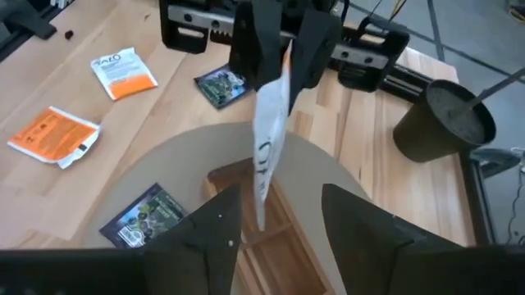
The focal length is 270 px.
1. Is the orange packet seen at (57, 138) further left than the gripper is?
yes
2. Is the wooden tray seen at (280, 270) positioned less than 10 centimetres from the arm's fingertips?
no
3. How much farther forward along the tool axis is the orange packet seen at (57, 138) than the fingertips? Roughly is fine.
20 centimetres forward.
